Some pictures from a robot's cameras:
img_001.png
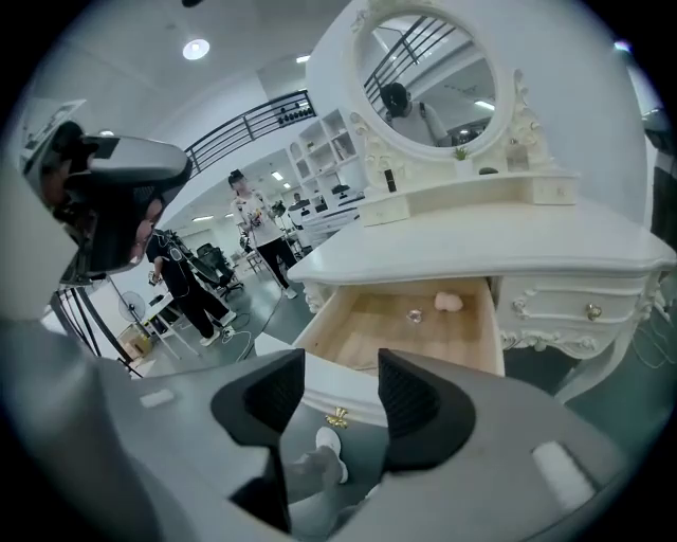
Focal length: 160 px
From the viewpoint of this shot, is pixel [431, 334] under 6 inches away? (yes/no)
no

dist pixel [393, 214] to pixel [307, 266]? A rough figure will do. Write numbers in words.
thirteen inches

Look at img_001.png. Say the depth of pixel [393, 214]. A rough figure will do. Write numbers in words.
nineteen inches

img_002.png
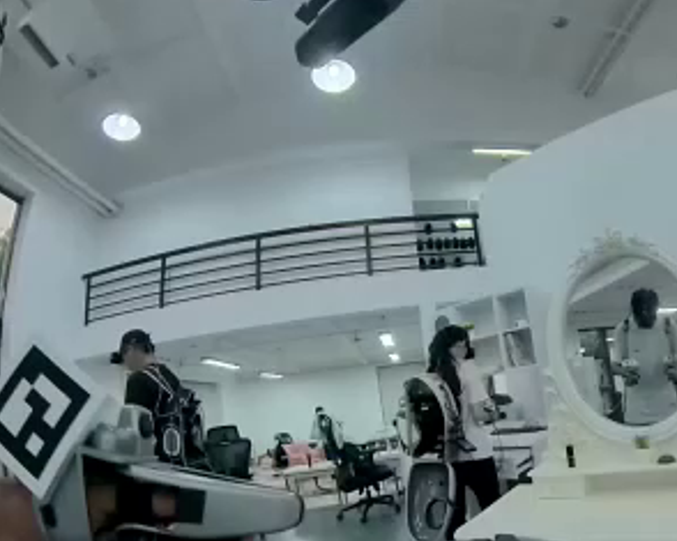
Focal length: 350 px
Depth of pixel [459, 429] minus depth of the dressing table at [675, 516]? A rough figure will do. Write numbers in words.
forty-five inches

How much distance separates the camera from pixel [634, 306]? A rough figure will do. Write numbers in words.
thirty-three inches

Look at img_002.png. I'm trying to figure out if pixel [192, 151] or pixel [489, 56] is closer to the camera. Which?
pixel [489, 56]

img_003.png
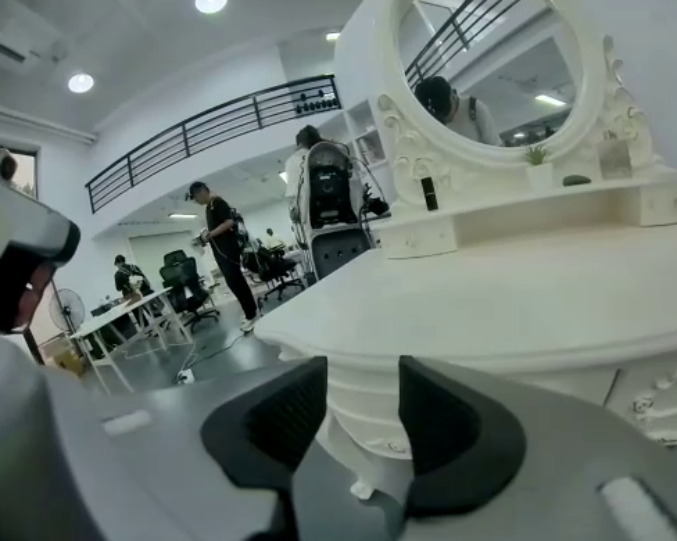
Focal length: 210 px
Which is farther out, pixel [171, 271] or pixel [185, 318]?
pixel [185, 318]

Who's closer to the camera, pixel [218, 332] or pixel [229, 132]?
pixel [218, 332]

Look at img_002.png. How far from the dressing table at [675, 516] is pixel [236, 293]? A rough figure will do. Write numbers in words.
two hundred four inches

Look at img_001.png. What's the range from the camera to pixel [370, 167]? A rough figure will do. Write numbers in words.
twenty-one inches

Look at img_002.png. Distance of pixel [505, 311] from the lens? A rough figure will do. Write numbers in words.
ninety-nine inches

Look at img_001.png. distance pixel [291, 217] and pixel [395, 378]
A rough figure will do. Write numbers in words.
one hundred twenty-nine inches

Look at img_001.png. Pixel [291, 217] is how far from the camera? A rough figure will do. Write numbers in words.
one hundred nineteen inches

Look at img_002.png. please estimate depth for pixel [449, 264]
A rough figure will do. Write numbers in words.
one hundred eighty-five inches

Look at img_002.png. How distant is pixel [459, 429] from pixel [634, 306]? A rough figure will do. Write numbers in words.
forty-two inches

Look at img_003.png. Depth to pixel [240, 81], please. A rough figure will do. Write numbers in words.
one hundred sixteen inches

